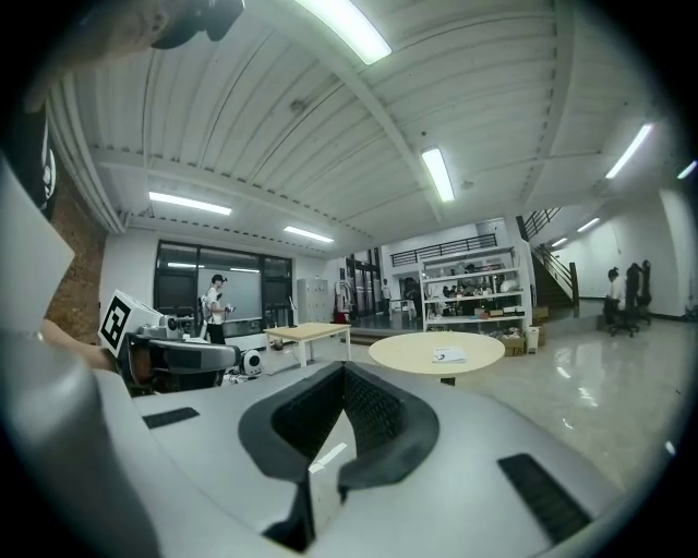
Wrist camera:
Is the point at (x=307, y=355) in excess of 4.9 ft from the lens? Return a boolean.
true
How far is the point at (x=437, y=183) away from the point at (x=476, y=386)? Give it in feet.
8.6 ft
Distance to the point at (x=288, y=308) exceeds distance to the point at (x=317, y=148) by how much? Give it in feet.
11.1 ft
Estimate the distance from the camera to the point at (x=476, y=386). Give it in feet.
5.0 ft
Give me the range from the camera to the point at (x=410, y=229). Give it in feet.
13.0 ft
Tell me the distance from the viewpoint to the point at (x=365, y=138). Give it in feet.
5.0 ft
Work out how far the point at (x=437, y=183) is from the camera's viewpoint. Give it in feet.
5.8 ft
